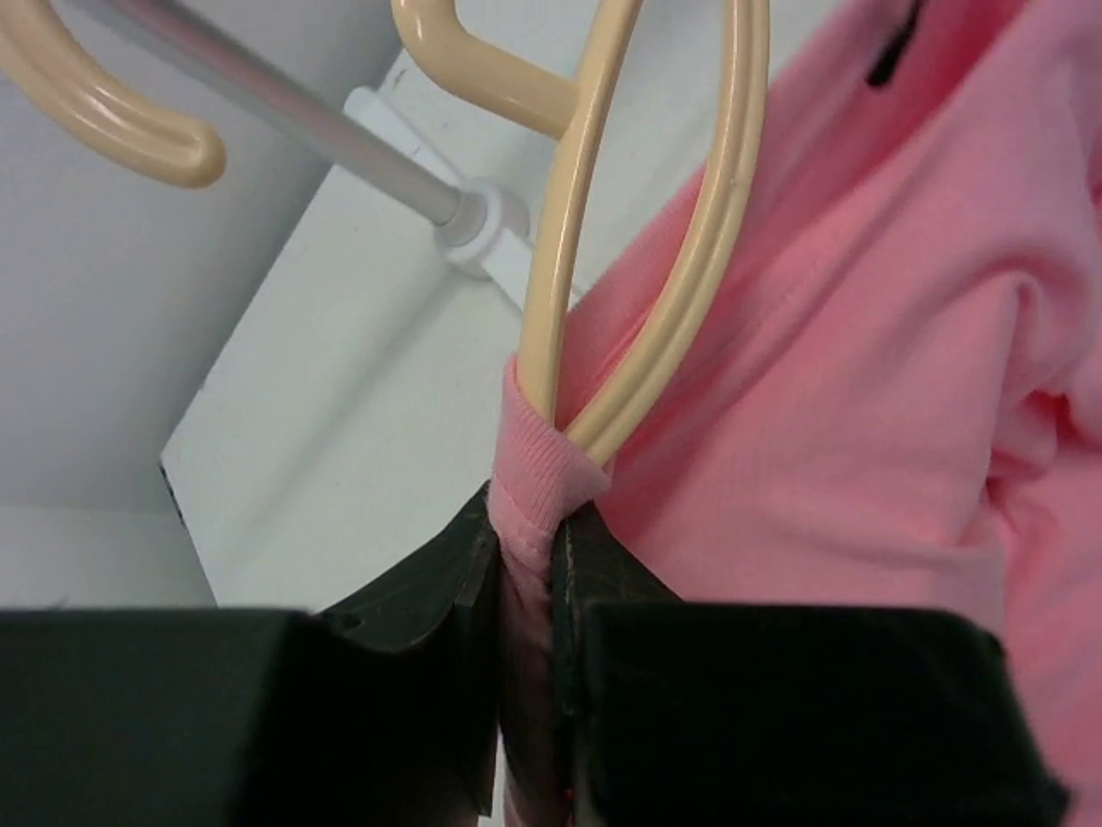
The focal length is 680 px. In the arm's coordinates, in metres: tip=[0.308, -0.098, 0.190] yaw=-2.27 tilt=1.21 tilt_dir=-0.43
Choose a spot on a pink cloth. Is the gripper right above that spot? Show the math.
Pink cloth: at (873, 431)
Going straight down, the gripper lands at: (791, 530)
Gap right in the image ≈ 0.058 m
Gap up in the image ≈ 0.019 m
Image right, in the arm's axes = (cos(yaw), sin(yaw)) = (cos(-2.27), sin(-2.27)) = (-0.644, -0.765)
Image up, in the arm's axes = (-sin(yaw), cos(yaw)) = (0.765, -0.644)
Move = gap right × image right + gap up × image up = 0.058 × (-0.644, -0.765) + 0.019 × (0.765, -0.644) = (-0.023, -0.057) m
Goal = tip + move = (0.308, -0.098) + (-0.023, -0.057) = (0.285, -0.155) m
Length of the move = √((-0.023)² + (-0.057)²) = 0.061 m
Lined up (within 0.02 m)? 0.061 ≥ 0.02, so no
